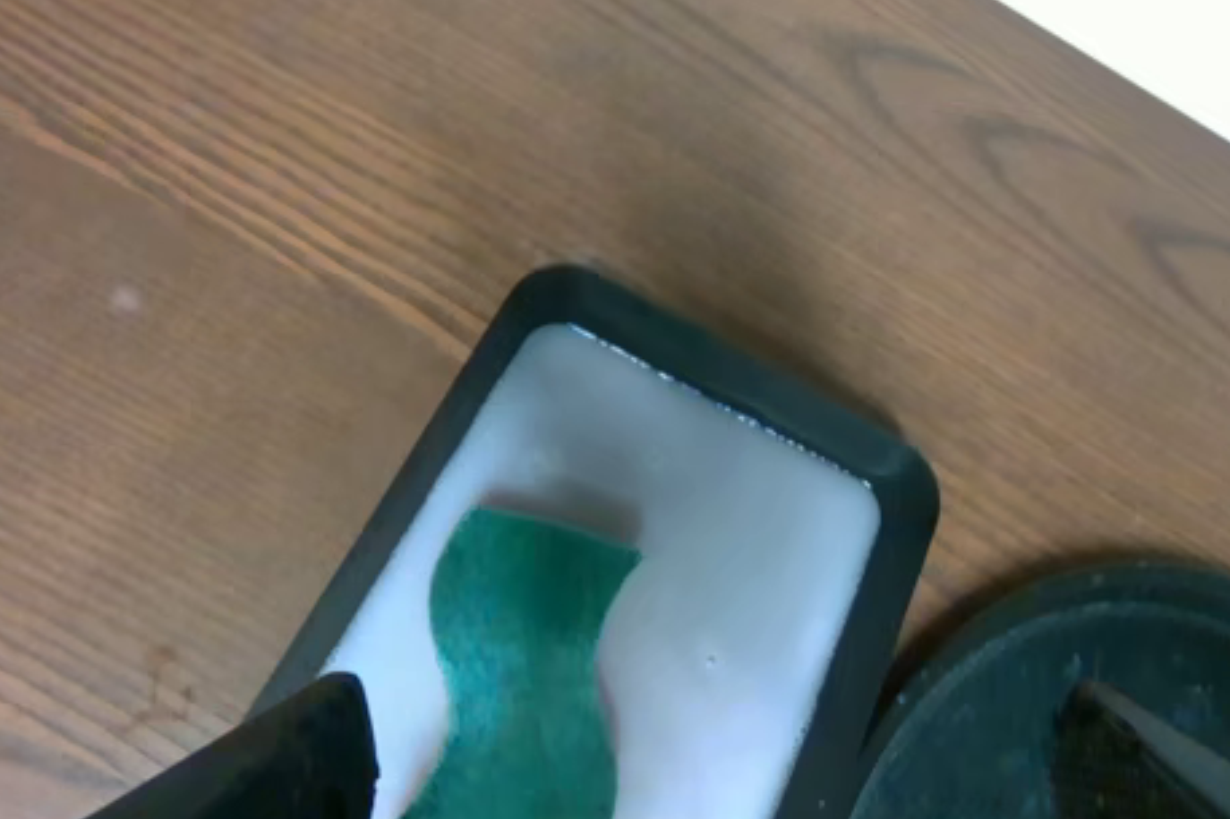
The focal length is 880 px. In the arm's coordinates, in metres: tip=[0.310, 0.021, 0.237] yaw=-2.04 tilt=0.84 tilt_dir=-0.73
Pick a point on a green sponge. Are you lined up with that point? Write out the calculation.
Green sponge: pixel (511, 806)
Where the gripper would land, going straight down: (521, 726)
Gap right in the picture ≈ -0.002 m
Gap up in the picture ≈ -0.025 m
Picture right, in the arm's axes = (cos(yaw), sin(yaw)) = (cos(-2.04), sin(-2.04)) = (-0.452, -0.892)
Picture up, in the arm's axes = (-sin(yaw), cos(yaw)) = (0.892, -0.452)
Move = gap right · picture right + gap up · picture up = -0.002 · (-0.452, -0.892) + (-0.025) · (0.892, -0.452) = (-0.021, 0.013) m
New position = tip + move = (0.310, 0.021) + (-0.021, 0.013) = (0.289, 0.034) m
Length of the move = √((-0.021)² + 0.013²) = 0.025 m
Lined up (within 0.02 m)? 0.025 ≥ 0.02, so no
